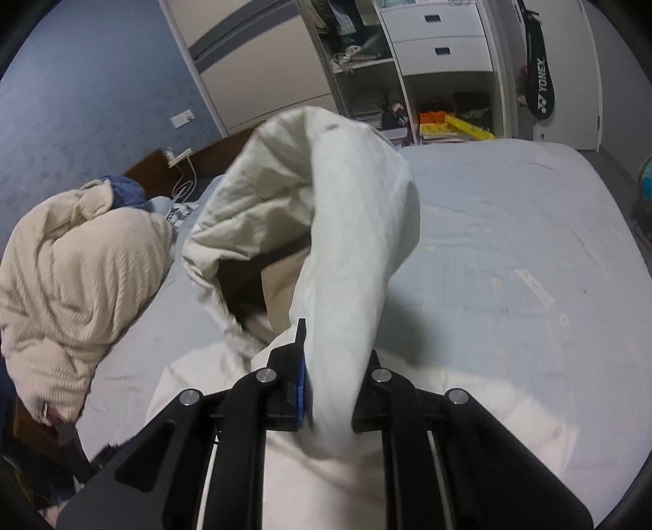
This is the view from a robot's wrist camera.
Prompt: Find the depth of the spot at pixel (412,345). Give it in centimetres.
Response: 29.2

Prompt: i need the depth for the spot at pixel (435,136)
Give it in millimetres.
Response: 1154

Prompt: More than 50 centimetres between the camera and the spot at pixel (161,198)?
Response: Yes

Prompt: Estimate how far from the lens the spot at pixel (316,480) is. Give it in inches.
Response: 7.4

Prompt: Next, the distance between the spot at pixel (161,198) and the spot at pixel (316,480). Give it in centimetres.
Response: 129.2

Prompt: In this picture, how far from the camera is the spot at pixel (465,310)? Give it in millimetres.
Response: 295

